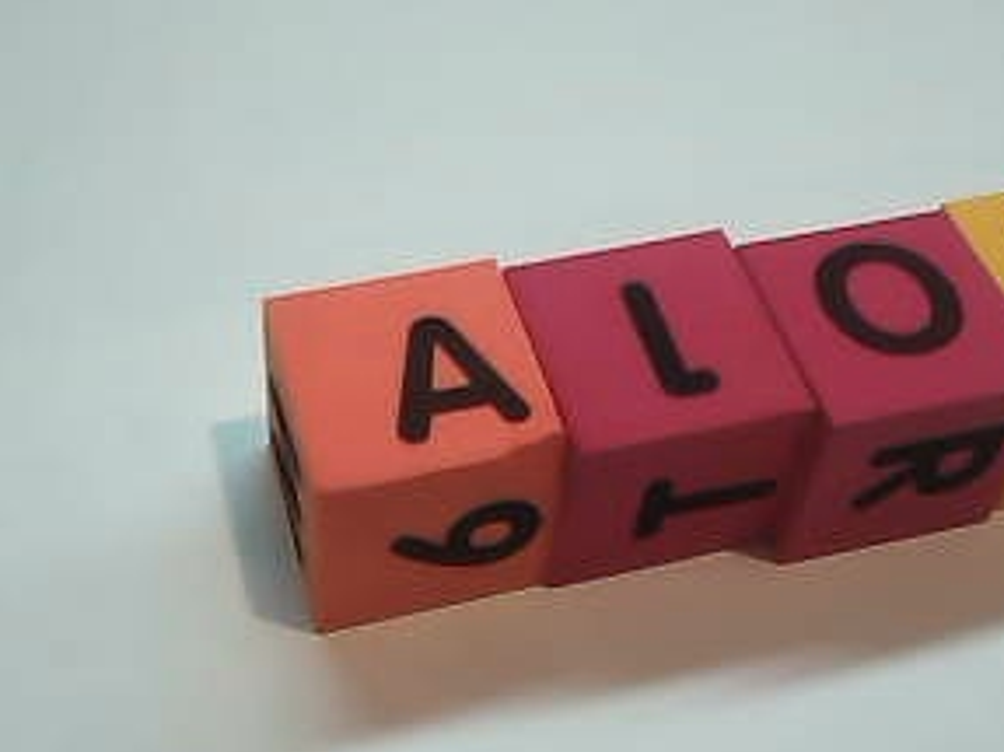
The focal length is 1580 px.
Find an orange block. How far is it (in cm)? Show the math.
Location: (411, 414)
Edge pixels: (387, 282), (450, 601)
Size in pixels = √((450 − 387)² + (601 − 282)²) = 325 px
True size ≈ 6.9 cm
Depth = focal length × true size ÷ size in pixels = 1580 × 6.9 ÷ 325 = 33.5 cm
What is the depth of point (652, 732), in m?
0.33
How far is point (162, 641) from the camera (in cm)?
33.6
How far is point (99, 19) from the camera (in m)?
0.47
